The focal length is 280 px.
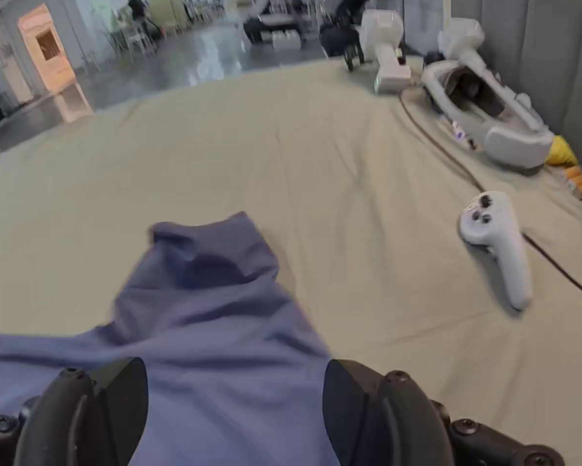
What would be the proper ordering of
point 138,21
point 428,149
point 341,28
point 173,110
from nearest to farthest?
point 428,149 < point 173,110 < point 341,28 < point 138,21

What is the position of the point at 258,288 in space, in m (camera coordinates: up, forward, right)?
(-0.048, 0.236, -0.028)

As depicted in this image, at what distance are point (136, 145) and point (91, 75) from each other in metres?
5.99

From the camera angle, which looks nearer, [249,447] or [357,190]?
[249,447]

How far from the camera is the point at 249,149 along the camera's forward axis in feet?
1.38

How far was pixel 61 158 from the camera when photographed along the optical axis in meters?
0.50

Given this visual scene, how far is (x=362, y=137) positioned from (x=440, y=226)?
20.2cm

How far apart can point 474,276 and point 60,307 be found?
0.46 metres

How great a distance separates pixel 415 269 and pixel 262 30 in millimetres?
3765

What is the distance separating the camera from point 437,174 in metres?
0.36

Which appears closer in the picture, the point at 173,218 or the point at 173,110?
the point at 173,218

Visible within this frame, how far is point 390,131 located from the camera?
1.433 feet

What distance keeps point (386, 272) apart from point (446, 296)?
0.07m

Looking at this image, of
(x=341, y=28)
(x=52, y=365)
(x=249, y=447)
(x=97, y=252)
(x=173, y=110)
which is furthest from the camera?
(x=341, y=28)

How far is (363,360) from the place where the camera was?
20.9 centimetres

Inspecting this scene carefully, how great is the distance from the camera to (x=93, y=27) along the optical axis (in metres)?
4.00

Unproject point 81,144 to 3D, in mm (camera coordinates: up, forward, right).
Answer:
(232, 540, -515)

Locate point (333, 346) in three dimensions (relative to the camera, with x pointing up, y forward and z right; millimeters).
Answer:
(-92, 217, 38)

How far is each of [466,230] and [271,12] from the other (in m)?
4.01

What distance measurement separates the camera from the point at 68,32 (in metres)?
3.78

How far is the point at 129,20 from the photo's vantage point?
13.581 ft

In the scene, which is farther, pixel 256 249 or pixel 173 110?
pixel 173 110

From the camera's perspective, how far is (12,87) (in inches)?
142.37
